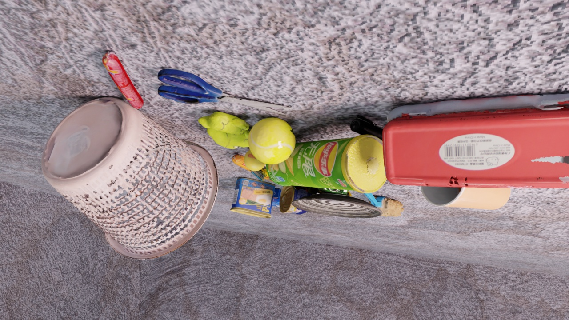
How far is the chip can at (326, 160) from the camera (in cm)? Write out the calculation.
Opposite edges: (266, 166), (384, 166)
Physical size across the line of sight ~ 16.8 cm
Apparent size = 384 - 266 = 118 px
Focal length ~ 410 px
Depth = focal length * physical size / apparent size = 410 * 16.8 / 118 = 58.4 cm
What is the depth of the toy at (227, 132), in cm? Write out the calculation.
Opposite edges: (198, 119), (248, 138)
Physical size across the line of sight ~ 8.0 cm
Apparent size = sqrt((248 - 198)**2 + (138 - 119)**2) = 53 px
Depth = focal length * physical size / apparent size = 410 * 8.0 / 53 = 61.9 cm
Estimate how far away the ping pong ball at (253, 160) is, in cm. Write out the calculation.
Opposite edges: (246, 153), (262, 168)
Physical size across the line of sight ~ 4.1 cm
Apparent size = sqrt((262 - 246)**2 + (168 - 153)**2) = 22 px
Depth = focal length * physical size / apparent size = 410 * 4.1 / 22 = 76.4 cm
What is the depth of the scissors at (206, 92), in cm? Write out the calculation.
Opposite edges: (158, 73), (282, 114)
Physical size across the line of sight ~ 16.7 cm
Apparent size = sqrt((282 - 158)**2 + (114 - 73)**2) = 131 px
Depth = focal length * physical size / apparent size = 410 * 16.7 / 131 = 52.3 cm
